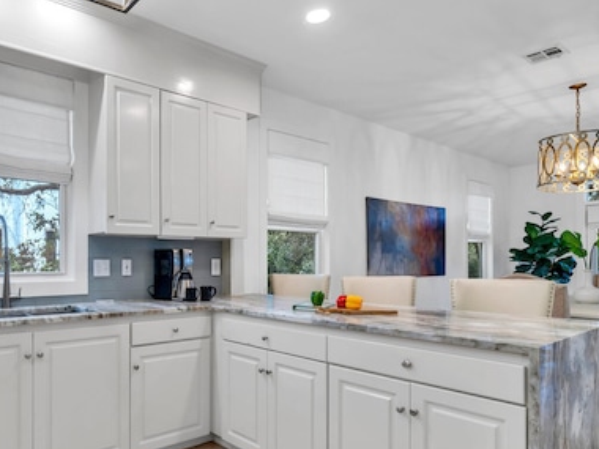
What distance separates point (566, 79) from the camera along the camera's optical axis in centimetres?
435

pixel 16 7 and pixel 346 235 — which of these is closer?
pixel 16 7

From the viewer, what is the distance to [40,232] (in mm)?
2734

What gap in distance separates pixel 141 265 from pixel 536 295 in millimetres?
2406

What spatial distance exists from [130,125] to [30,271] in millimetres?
1079

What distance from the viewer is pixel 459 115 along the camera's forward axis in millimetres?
5235

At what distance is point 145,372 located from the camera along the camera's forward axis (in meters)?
2.55

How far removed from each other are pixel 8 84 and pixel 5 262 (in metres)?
1.03

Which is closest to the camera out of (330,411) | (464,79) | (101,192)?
(330,411)

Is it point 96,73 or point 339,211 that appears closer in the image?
point 96,73

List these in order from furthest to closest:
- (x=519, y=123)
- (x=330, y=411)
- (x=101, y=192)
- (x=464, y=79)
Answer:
(x=519, y=123) > (x=464, y=79) > (x=101, y=192) > (x=330, y=411)

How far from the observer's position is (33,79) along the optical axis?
8.92ft

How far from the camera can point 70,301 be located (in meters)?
2.78

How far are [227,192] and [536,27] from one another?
220 centimetres

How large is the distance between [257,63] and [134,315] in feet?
7.02

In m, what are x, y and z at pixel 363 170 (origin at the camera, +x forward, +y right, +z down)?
(5.16, 0.61, -0.53)

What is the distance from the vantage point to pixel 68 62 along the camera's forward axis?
2614mm

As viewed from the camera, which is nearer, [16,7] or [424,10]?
[16,7]

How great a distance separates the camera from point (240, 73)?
11.7 ft

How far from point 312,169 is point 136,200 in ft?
6.84

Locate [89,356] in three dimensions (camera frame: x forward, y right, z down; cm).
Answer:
(230, -109, 68)

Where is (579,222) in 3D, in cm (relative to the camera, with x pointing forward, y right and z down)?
(751, 384, 2)

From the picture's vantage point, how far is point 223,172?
132 inches
